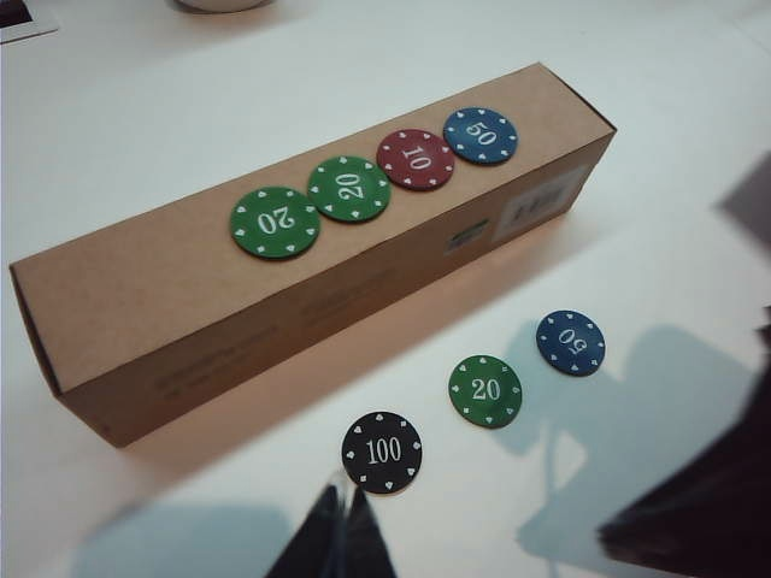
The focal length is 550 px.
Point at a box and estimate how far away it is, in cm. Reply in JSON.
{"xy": [151, 316], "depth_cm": 21.3}
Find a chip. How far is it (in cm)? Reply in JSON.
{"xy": [381, 444], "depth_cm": 26.4}
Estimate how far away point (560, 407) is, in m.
0.287
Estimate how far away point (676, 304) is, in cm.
32.8
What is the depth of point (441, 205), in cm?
25.8
